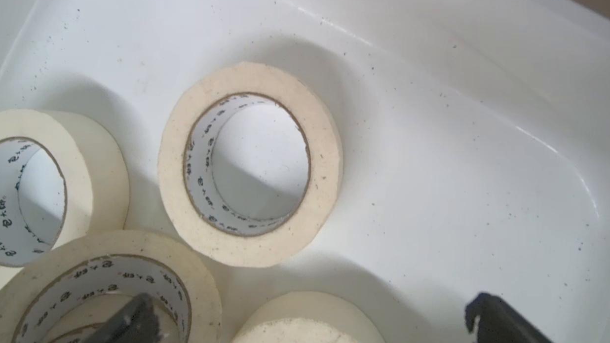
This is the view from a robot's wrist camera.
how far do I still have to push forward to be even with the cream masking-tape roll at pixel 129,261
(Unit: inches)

3.5 inches.

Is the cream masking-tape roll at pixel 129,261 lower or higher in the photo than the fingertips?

Higher.

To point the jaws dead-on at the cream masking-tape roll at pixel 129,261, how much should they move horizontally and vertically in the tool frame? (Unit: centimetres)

Left: 12.0 centimetres; down: 7.6 centimetres.

